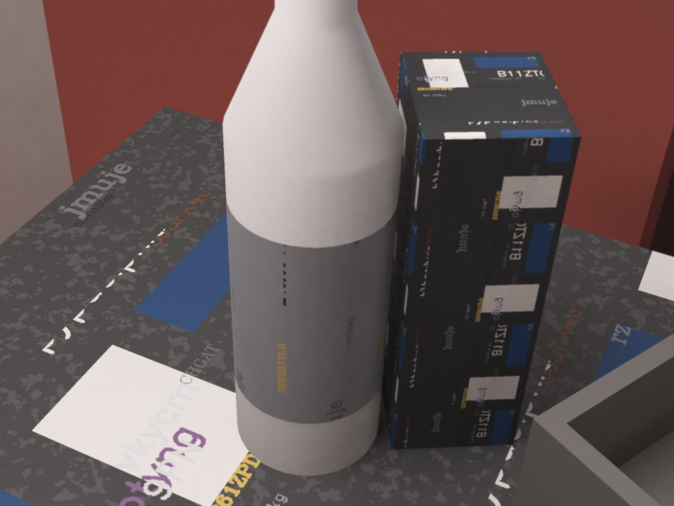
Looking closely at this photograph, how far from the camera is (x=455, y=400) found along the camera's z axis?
0.500 meters

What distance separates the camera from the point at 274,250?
1.366 feet

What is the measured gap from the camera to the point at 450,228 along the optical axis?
42.8cm

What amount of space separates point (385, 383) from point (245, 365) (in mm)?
95

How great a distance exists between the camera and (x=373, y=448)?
1.713 feet

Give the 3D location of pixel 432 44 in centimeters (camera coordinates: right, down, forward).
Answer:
(27.0, -58.5, 280.2)

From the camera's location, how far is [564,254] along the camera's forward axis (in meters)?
0.651

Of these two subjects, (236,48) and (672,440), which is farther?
(236,48)

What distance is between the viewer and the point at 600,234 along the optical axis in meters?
2.159

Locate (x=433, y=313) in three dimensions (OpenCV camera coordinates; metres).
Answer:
(0.045, 0.028, 0.460)

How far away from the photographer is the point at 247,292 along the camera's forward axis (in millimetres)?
443

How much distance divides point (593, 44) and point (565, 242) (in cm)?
232.3

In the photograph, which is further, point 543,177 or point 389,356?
point 389,356

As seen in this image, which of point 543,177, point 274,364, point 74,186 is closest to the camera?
point 543,177

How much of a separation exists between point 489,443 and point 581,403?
3.36 inches

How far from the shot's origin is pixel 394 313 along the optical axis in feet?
1.625
